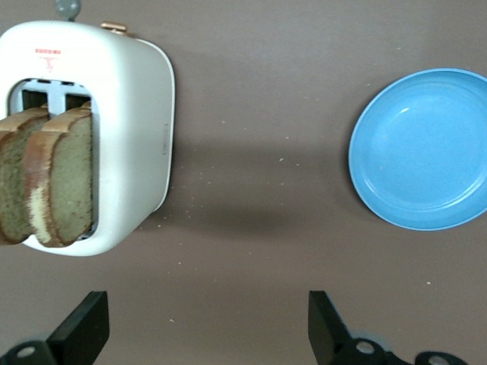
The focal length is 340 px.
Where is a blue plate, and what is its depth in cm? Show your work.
Position in the image: (430, 146)
Edge pixels: (429, 70), (429, 230)
Size in the image = 230 − 70 = 160 px
Actual size ≈ 19.8 cm
Distance from the camera = focal length × actual size ÷ size in the image = 340 × 19.8 ÷ 160 = 42.1 cm
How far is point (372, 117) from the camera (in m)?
0.414
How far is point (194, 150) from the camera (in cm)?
46.4
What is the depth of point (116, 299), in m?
0.531
